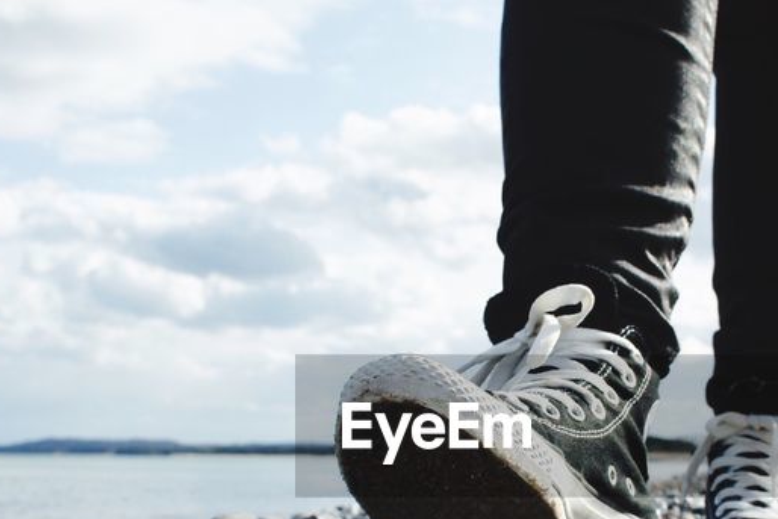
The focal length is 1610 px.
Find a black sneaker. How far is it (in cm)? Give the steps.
Pixel: (529, 453)
Endpoints: (338, 430), (645, 465)
Span in pixels = sqrt((645 - 338)^2 + (465 - 430)^2) = 309 px
Physical span: about 20.0 cm
Distance from the camera = focal length * physical span / span in pixels = 1610 * 20.0 / 309 = 104.2 cm
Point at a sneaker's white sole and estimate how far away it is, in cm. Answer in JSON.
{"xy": [489, 492], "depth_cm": 99.8}
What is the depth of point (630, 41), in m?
1.049
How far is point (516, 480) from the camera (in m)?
0.991
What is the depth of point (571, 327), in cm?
108.5
